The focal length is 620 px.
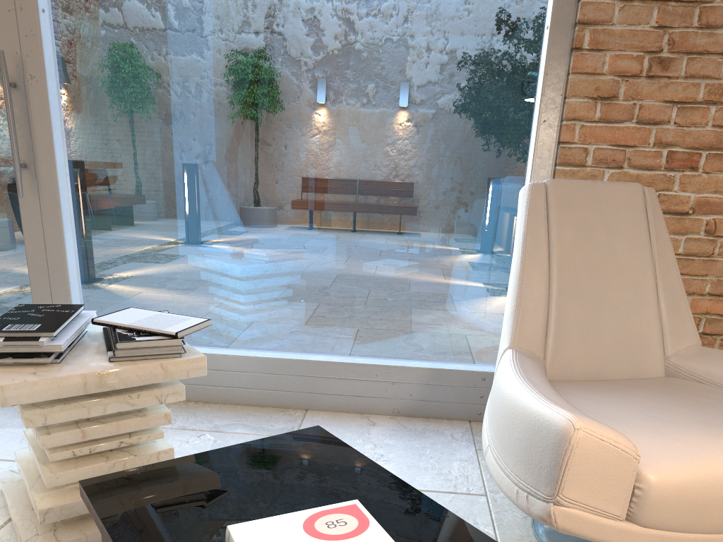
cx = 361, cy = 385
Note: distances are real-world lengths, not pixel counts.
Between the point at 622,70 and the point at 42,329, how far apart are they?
202cm

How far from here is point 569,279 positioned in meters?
1.90

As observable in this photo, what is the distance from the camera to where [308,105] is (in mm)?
2314

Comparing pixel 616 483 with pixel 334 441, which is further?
pixel 334 441

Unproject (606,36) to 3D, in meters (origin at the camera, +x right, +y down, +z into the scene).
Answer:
(0.83, -1.18, 2.08)

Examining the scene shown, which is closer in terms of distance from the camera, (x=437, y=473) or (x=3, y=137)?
(x=437, y=473)

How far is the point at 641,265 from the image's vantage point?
6.40 feet

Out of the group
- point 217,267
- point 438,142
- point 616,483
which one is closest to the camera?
point 616,483

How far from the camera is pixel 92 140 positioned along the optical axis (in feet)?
7.92

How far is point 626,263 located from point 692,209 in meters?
0.54

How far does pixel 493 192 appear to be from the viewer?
2366 mm

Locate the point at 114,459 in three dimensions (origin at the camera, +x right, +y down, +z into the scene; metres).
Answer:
(-0.68, 0.20, 1.68)

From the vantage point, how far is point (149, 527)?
3.78ft

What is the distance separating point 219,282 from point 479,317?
108 cm

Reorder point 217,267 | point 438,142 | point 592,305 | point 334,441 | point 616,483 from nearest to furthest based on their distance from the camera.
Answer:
point 616,483, point 334,441, point 592,305, point 438,142, point 217,267

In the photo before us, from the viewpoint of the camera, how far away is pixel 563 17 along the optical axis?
82.8 inches

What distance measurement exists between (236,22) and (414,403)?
62.8 inches

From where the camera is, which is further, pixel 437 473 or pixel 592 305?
pixel 437 473

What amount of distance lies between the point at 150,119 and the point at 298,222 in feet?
2.24

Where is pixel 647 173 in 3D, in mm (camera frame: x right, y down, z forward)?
(1027, -764, 2213)

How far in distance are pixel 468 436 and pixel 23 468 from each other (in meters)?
1.56

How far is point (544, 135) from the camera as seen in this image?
2.23 m

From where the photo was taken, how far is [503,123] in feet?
7.49
